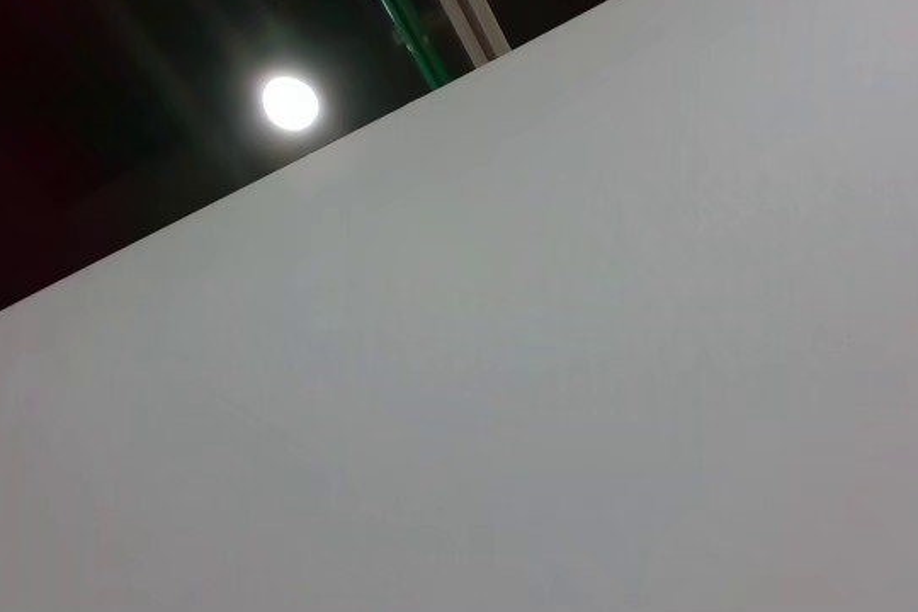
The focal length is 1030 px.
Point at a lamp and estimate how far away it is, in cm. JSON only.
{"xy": [291, 102], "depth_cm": 382.6}
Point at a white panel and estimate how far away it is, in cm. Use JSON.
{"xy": [555, 403], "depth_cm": 72.3}
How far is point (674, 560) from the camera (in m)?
0.581
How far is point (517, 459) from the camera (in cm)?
69.5
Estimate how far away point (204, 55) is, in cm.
375.0
